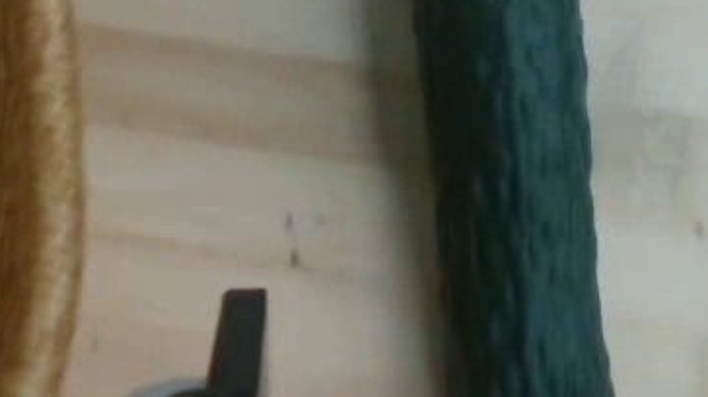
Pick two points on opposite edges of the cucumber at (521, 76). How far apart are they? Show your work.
Real span ≈ 3.6 cm
Edge pixels: (423, 85), (586, 71)
Span in pixels = √((586 − 423)² + (85 − 71)²) = 164 px
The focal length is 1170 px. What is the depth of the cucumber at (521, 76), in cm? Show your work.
Distance = focal length × real span ÷ span in pixels = 1170 × 3.6 ÷ 164 = 25.7 cm
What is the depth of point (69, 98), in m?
0.206
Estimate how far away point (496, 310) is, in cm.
25.2
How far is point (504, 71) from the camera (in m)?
0.254
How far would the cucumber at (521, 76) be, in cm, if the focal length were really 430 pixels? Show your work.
Distance = focal length × real span ÷ span in pixels = 430 × 3.6 ÷ 164 = 9.4 cm
